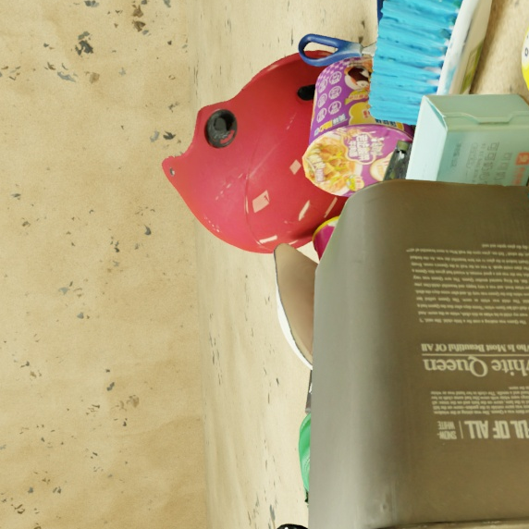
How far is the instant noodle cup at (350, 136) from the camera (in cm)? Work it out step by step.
Endpoints: (349, 57), (349, 196)
Physical size ≈ 13.3 cm
Apparent size = 196 - 57 = 139 px
Focal length ≈ 850 px
Depth = focal length × physical size / apparent size = 850 × 13.3 / 139 = 81.3 cm
